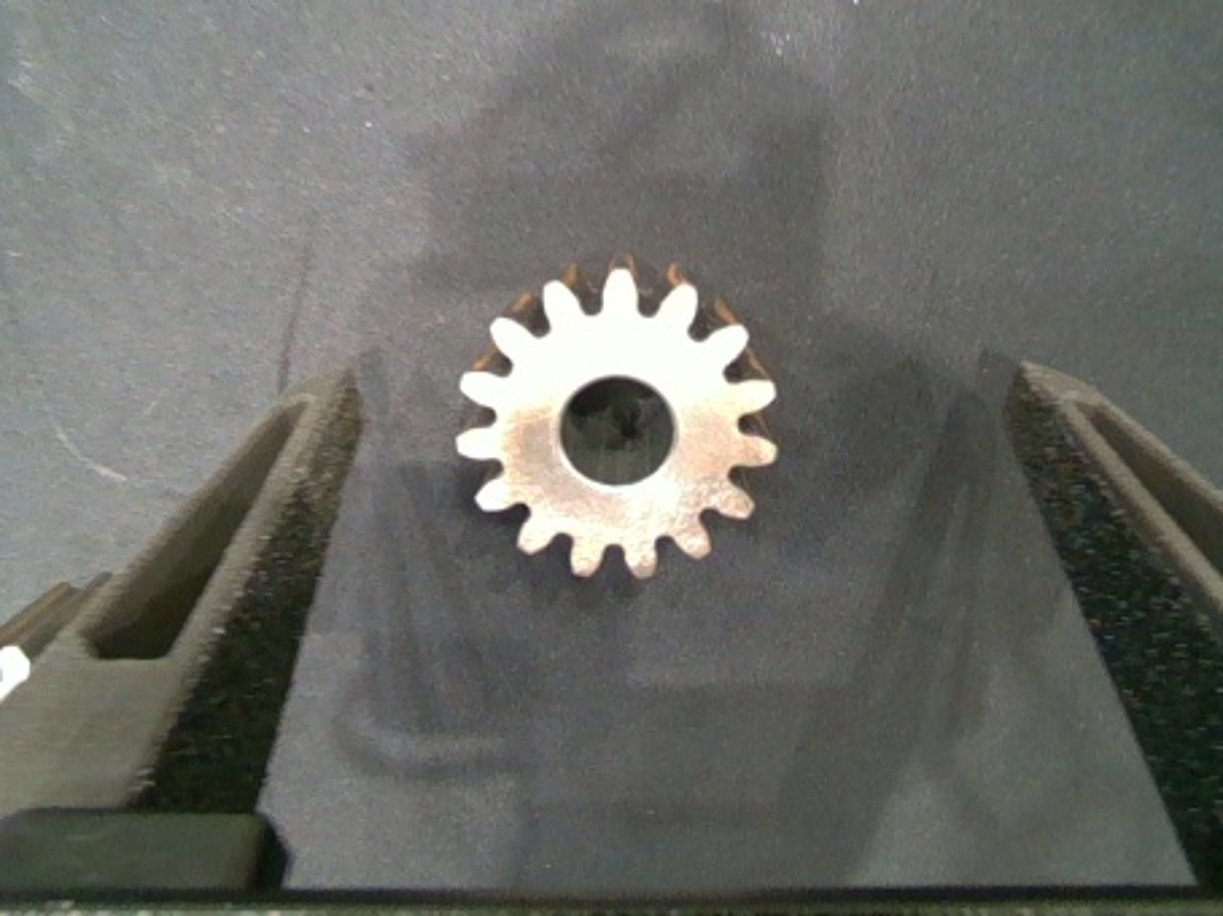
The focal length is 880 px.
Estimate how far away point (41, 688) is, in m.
0.073
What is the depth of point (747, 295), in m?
0.134
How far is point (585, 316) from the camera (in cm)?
11.1
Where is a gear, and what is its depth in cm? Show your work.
Location: (623, 351)
Endpoints: (528, 505), (731, 315)
Size in pixels = √((731 − 528)² + (505 − 315)²) = 278 px
Real size ≈ 3.6 cm
Depth = focal length × real size ÷ size in pixels = 880 × 3.6 ÷ 278 = 11.4 cm
